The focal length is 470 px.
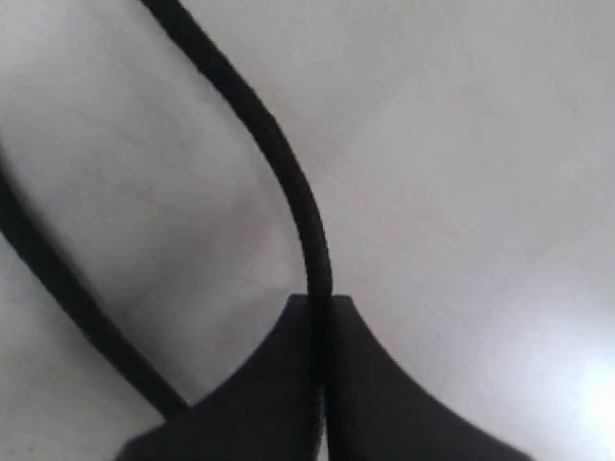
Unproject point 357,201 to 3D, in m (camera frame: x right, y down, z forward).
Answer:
(0.016, -0.003, 0.145)

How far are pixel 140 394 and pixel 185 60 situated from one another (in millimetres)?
87

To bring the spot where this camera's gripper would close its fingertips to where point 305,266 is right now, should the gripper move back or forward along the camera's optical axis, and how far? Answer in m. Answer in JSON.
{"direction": "forward", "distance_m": 0.021}

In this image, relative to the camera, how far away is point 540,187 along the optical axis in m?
0.18

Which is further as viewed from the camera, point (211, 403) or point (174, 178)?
point (174, 178)

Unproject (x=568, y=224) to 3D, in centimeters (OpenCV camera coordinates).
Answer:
(10.2, 0.5, 18.6)

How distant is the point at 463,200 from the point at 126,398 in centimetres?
12.0

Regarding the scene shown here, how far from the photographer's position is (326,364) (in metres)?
0.10

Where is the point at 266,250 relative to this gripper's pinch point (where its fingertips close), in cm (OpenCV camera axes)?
(-1.3, -2.2, 1.5)

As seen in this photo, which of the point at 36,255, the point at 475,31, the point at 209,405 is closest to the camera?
the point at 209,405

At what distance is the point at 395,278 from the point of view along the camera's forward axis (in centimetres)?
15.6

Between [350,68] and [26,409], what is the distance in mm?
122

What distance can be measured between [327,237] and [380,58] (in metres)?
0.06

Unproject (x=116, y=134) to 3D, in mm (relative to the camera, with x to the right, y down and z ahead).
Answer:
(-45, -18, 114)

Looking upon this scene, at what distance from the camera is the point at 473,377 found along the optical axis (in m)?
0.18

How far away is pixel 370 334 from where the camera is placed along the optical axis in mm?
96

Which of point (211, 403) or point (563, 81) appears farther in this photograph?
point (563, 81)

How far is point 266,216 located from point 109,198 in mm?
41

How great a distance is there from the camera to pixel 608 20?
17.6 centimetres

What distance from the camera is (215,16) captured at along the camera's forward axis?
0.12 m

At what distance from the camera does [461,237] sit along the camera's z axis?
0.16m

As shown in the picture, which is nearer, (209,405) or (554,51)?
(209,405)

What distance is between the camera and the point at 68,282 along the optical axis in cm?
11.3

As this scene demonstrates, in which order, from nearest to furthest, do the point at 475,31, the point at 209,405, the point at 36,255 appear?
1. the point at 209,405
2. the point at 36,255
3. the point at 475,31

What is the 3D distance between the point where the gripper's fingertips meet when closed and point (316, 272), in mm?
19

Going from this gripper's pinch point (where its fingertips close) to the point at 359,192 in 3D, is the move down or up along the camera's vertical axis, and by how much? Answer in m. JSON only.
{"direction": "up", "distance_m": 0.039}

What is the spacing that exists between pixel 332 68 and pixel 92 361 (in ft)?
0.33
